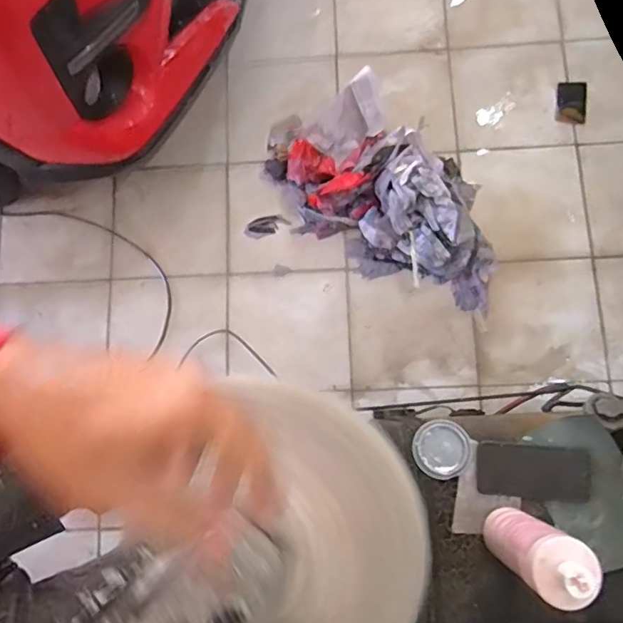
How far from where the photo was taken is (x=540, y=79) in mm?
1372

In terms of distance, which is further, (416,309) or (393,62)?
(393,62)

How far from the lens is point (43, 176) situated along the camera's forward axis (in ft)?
3.47

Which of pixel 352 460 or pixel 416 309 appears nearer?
pixel 352 460

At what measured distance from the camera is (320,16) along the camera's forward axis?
4.747 ft

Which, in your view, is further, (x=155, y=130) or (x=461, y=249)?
(x=461, y=249)

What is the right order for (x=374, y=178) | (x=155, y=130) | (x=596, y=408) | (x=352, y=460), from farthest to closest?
(x=374, y=178) → (x=155, y=130) → (x=596, y=408) → (x=352, y=460)

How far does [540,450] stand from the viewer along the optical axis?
838 mm

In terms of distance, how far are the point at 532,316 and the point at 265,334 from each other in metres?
0.65

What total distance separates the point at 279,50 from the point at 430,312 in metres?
0.83

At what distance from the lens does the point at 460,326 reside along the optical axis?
125.4 centimetres

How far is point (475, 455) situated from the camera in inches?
33.07

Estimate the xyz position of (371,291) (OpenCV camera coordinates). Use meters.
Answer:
(0.146, -0.050, 1.292)

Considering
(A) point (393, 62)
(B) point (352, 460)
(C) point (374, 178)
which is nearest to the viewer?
(B) point (352, 460)

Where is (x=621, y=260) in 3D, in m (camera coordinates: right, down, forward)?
(0.750, -0.123, 1.274)

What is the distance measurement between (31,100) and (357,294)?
0.77 metres

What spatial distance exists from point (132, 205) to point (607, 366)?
1.22m

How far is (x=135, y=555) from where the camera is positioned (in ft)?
1.19

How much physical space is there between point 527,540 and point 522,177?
0.95 metres

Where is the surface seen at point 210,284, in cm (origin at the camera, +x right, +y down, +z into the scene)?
(-25.1, -6.8, 131.7)

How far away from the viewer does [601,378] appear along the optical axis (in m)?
1.23

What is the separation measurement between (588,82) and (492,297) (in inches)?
24.83

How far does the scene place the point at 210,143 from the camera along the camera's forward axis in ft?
4.84
